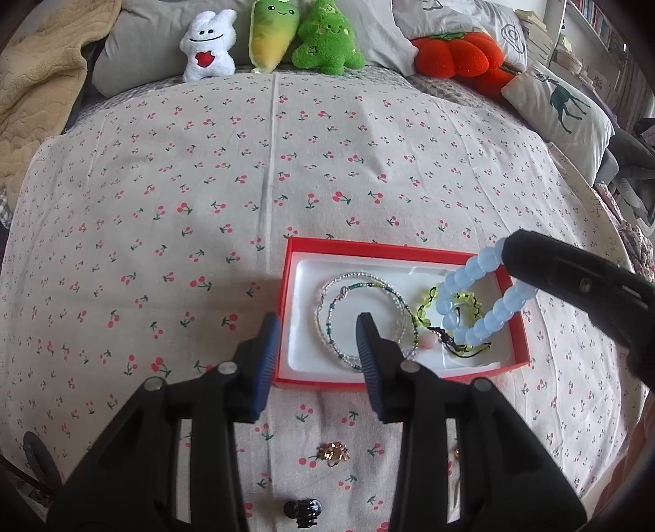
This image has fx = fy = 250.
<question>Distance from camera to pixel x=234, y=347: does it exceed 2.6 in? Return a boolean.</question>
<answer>True</answer>
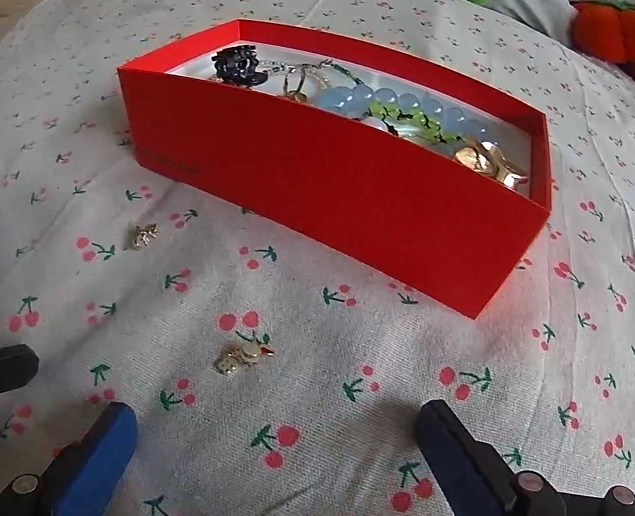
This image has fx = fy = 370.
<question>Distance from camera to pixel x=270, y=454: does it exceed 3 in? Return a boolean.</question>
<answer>True</answer>
